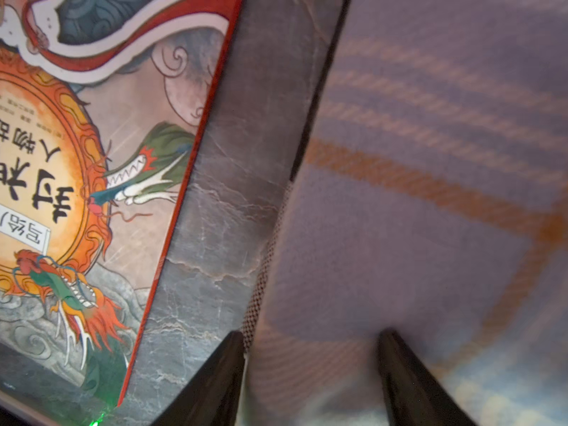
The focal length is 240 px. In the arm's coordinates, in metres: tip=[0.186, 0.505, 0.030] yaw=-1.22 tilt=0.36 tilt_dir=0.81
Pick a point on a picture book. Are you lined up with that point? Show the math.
Picture book: pixel (64, 147)
Spot straight below the gripper: (315, 317)
Offset right in the image ~ -0.116 m
Offset up in the image ~ 0.072 m
Image right, in the arm's axes = (cos(yaw), sin(yaw)) = (cos(-1.22), sin(-1.22)) = (0.344, -0.939)
Image up, in the arm's axes = (-sin(yaw), cos(yaw)) = (0.939, 0.344)
Move = offset right * image right + offset up * image up = -0.116 * (0.344, -0.939) + 0.072 * (0.939, 0.344) = (0.028, 0.134) m
New position = tip + move = (0.186, 0.505) + (0.028, 0.134) = (0.214, 0.639) m
Distance to move = sqrt(0.028**2 + 0.134**2) = 0.137 m
Lined up (within 0.02 m)? 0.137 >= 0.02, so no
